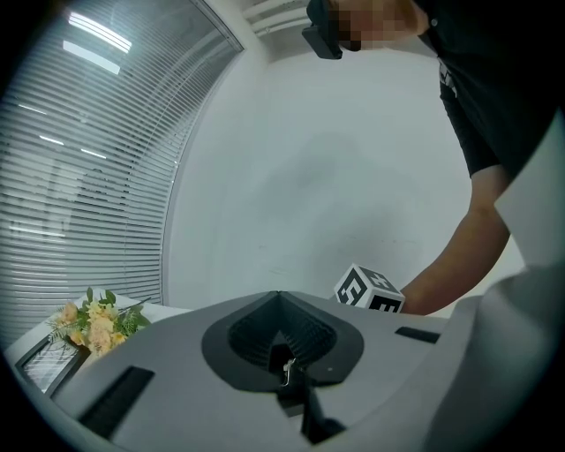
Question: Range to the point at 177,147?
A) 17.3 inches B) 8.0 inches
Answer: A

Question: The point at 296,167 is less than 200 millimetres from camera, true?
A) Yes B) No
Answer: B

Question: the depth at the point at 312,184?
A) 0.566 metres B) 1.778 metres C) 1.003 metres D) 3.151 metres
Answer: A

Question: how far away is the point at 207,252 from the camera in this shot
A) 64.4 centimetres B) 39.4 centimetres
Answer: A

